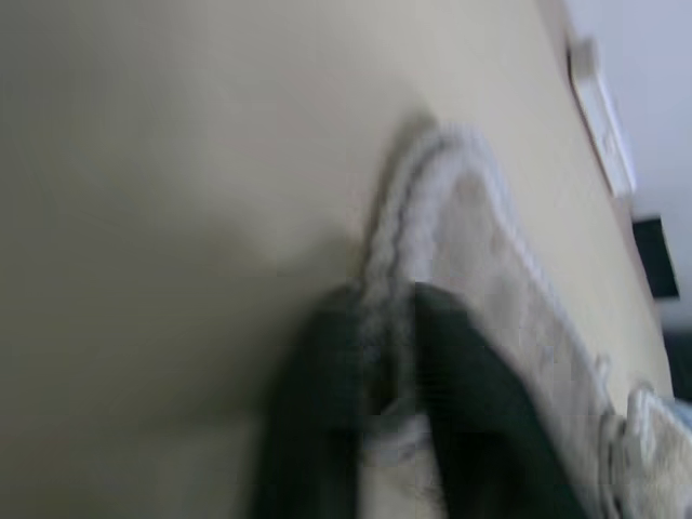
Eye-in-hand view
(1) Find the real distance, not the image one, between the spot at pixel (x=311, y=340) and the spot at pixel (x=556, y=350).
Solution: roughly 152 mm
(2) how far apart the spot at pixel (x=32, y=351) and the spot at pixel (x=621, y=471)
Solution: ~287 mm
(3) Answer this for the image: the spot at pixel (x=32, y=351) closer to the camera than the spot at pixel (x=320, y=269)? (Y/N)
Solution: Y.
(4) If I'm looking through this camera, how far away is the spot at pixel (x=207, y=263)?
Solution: That's 76 mm.
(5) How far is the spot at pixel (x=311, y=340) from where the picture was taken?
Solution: Depth: 78 mm.
